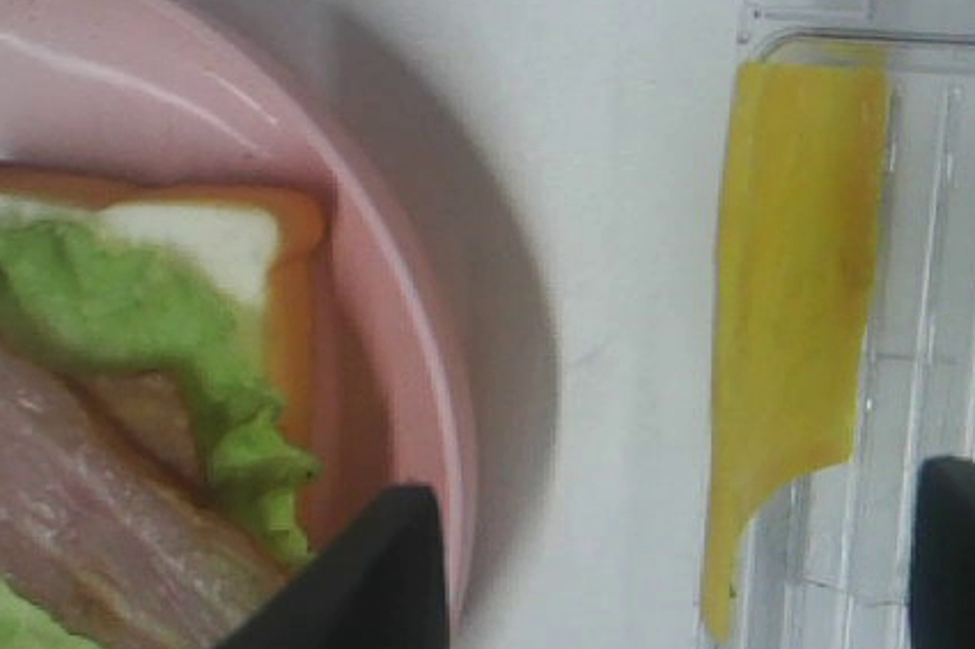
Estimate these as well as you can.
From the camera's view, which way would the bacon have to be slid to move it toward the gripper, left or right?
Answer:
right
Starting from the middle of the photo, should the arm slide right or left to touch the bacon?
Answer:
left
